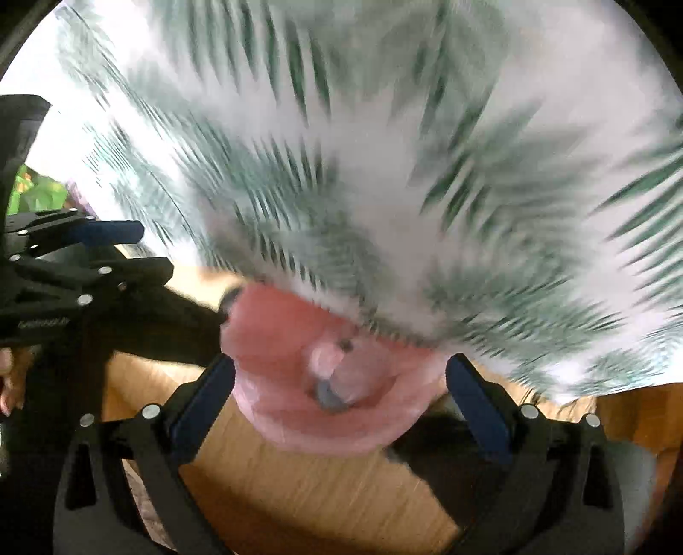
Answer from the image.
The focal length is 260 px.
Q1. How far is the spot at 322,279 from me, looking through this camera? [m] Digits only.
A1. 0.252

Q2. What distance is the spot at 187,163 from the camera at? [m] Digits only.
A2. 0.160

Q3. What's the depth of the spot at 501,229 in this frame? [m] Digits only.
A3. 0.105

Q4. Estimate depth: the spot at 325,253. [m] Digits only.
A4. 0.204

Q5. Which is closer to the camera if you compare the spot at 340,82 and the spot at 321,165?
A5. spot at 340,82

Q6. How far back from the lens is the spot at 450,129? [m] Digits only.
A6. 0.076

